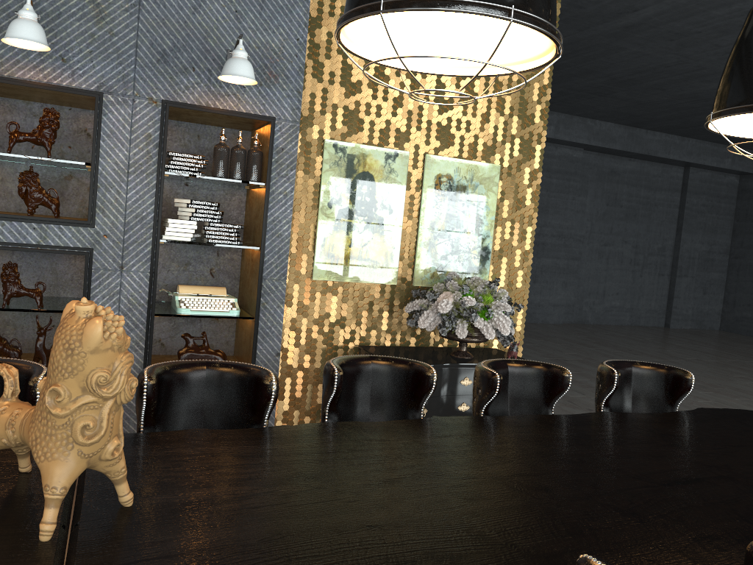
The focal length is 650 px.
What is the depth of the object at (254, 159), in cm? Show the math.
Endpoints: (257, 130), (254, 182)
Real size ≈ 36.4 cm
Apparent size = √((257 - 254)² + (182 - 130)²) = 52 px
Depth = focal length × real size / apparent size = 650 × 36.4 / 52 = 455.0 cm
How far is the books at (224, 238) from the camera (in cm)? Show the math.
Endpoints: (205, 237), (240, 238)
Real size ≈ 24.9 cm
Apparent size = √((240 - 205)² + (238 - 237)²) = 35 px
Depth = focal length × real size / apparent size = 650 × 24.9 / 35 = 462.4 cm
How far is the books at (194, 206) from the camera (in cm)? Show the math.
Endpoints: (174, 205), (219, 207)
Real size ≈ 31.1 cm
Apparent size = √((219 - 174)² + (207 - 205)²) = 45 px
Depth = focal length × real size / apparent size = 650 × 31.1 / 45 = 449.2 cm
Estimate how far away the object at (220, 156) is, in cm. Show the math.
Endpoints: (223, 128), (219, 177)
Real size ≈ 33.8 cm
Apparent size = √((223 - 219)² + (177 - 128)²) = 49 px
Depth = focal length × real size / apparent size = 650 × 33.8 / 49 = 448.4 cm
